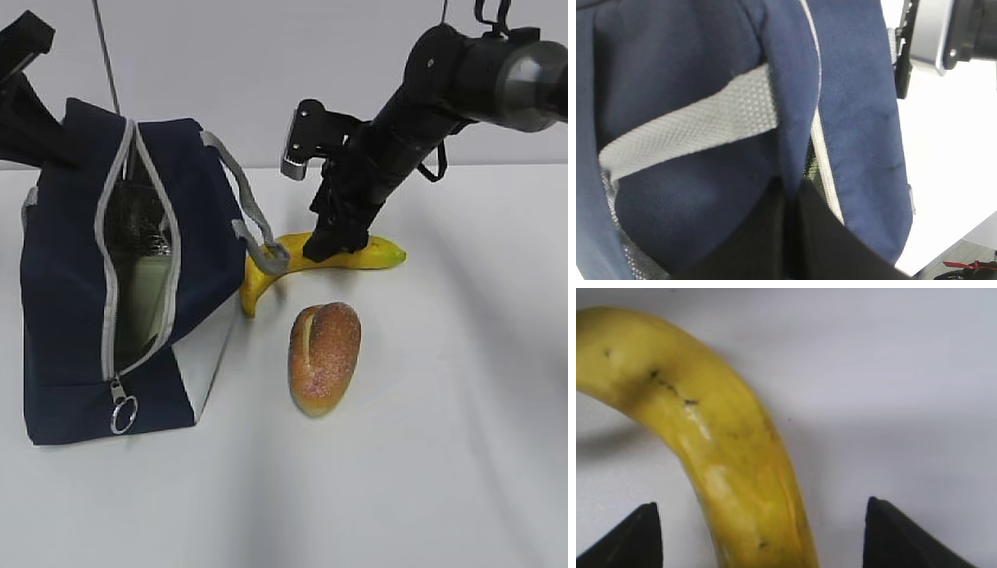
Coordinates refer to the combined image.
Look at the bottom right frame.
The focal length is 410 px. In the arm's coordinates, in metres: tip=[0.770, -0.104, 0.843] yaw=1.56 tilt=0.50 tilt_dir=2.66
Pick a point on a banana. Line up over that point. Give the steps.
Banana: pixel (750, 510)
Going straight down, the gripper lands at: (759, 526)
Gap right in the picture: about -0.003 m
Gap up in the picture: about 0.005 m
Picture right, in the arm's axes = (cos(yaw), sin(yaw)) = (cos(1.56), sin(1.56)) = (0.011, 1.000)
Picture up, in the arm's axes = (-sin(yaw), cos(yaw)) = (-1.000, 0.011)
Move = gap right * picture right + gap up * picture up = -0.003 * (0.011, 1.000) + 0.005 * (-1.000, 0.011) = (-0.005, -0.003) m
Target = tip + move = (0.770, -0.104) + (-0.005, -0.003) = (0.765, -0.107) m
Distance to move = sqrt((-0.005)^2 + (-0.003)^2) = 0.006 m
Lined up before the move (within 0.02 m)? 0.006 < 0.02, so yes
